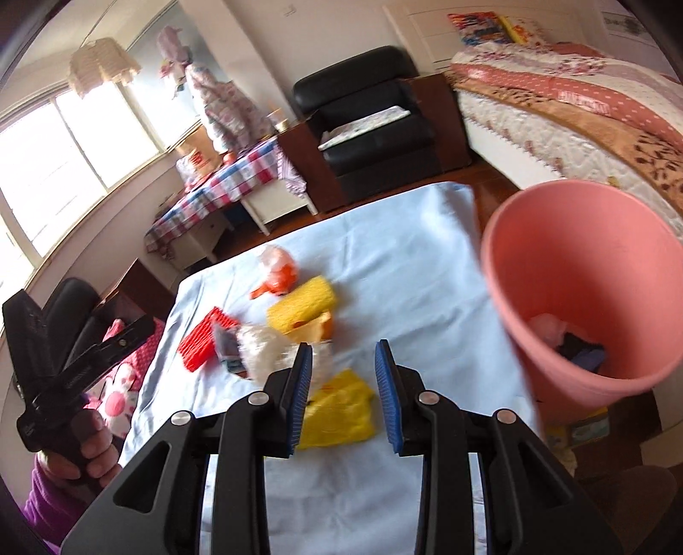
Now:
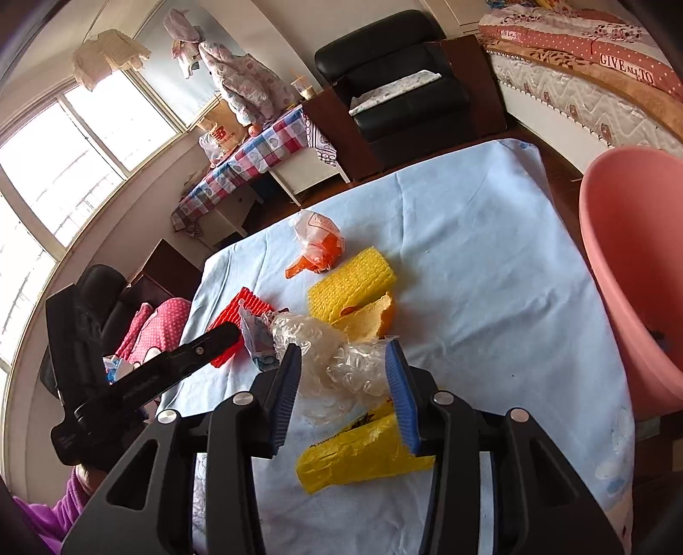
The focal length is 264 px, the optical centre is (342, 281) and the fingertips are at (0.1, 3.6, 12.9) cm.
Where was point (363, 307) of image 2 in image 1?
[309, 322]
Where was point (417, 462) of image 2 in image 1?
[345, 435]
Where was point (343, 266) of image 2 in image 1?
[296, 290]
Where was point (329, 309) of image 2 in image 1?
[284, 323]
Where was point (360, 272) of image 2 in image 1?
[308, 295]
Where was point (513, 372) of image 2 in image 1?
[423, 369]
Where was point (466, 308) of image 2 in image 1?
[388, 321]
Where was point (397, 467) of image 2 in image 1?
[330, 438]
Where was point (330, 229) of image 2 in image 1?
[287, 260]
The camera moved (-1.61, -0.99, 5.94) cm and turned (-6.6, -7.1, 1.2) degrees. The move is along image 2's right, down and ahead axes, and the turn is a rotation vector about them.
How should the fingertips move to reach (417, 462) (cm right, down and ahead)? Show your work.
Same point in image 1: (345, 435)
Lens distortion: too large to triangulate
Estimated depth ≈ 11.6 cm
Right of the camera ≈ 4.1 cm
Down from the camera ≈ 10.0 cm
From the fingertips = (right, down, depth) − fingertips = (4.1, 10.0, 11.6) − (0.1, 3.6, 12.9) = (4.0, 6.4, -1.3) cm
Would the fingertips close on that exact spot? no
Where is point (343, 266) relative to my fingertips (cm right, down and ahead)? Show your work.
Same point in image 1: (296, 290)
Lens distortion: small
Without the rotation = (296, 290) rotated by (6.6, 7.1, -1.2) degrees = (329, 260)
Shift in x = 329 − 343 = -14 px
Pixels from centre = 329 − 342 = -13 px
Depth = (focal length × move right − pixels from centre × move ahead) / shift = (264 × (-1.61) − (-13) × 5.94) / (-14) = (-425.04 − (-77.22)) / (-14) = -347.82 / (-14) = 24.8 cm
Right of the camera = (x − centre x) × depth / focal length = (343 − 342) × 24.8 / 264 = 0.1 cm
Down from the camera = (y − centre y) × depth / focal length = (266 − 281) × 24.8 / 264 = -1.4 cm
From the fingertips = (right, down, depth) − fingertips = (0.1, -1.4, 24.8) − (0.1, 3.6, 12.9) = (0.0, -5.0, 11.9) cm
Would the fingertips close on that exact spot? no
